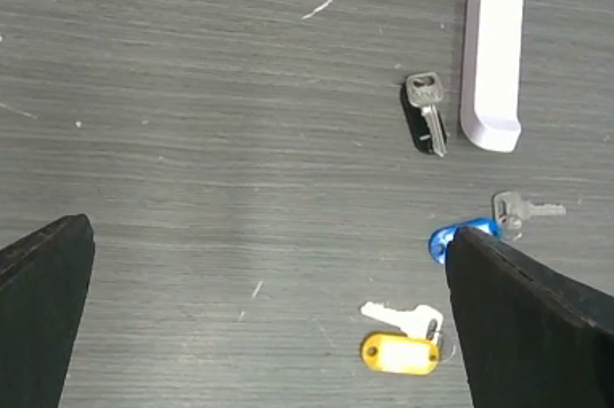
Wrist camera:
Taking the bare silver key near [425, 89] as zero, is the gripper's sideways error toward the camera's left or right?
left
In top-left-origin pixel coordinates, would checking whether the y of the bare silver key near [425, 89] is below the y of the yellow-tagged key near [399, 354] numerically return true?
yes
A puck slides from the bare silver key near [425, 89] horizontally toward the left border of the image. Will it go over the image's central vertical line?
yes
